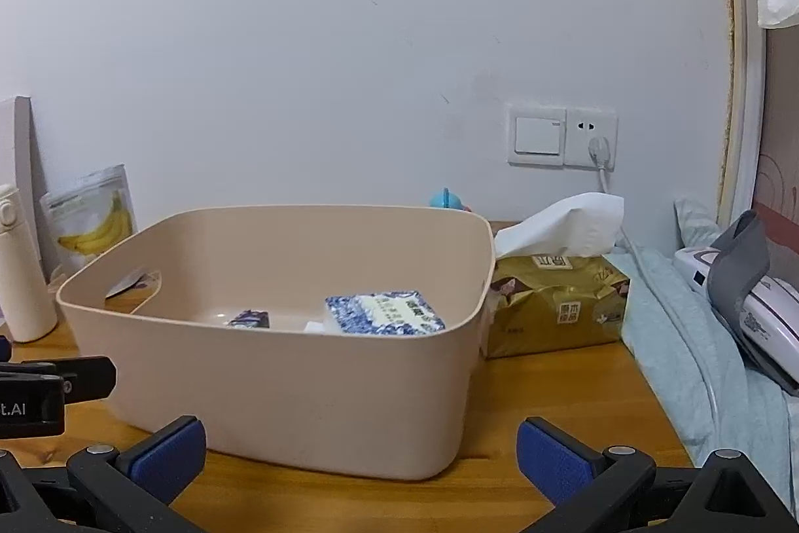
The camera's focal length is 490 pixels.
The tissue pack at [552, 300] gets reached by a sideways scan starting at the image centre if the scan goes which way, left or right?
Right

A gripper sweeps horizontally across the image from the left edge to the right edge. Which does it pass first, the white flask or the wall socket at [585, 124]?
The white flask

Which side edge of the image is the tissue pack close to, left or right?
Right

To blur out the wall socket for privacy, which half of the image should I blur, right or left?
Right

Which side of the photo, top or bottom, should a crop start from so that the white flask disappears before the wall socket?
Bottom

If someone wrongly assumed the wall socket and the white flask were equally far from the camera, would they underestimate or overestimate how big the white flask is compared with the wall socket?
Overestimate

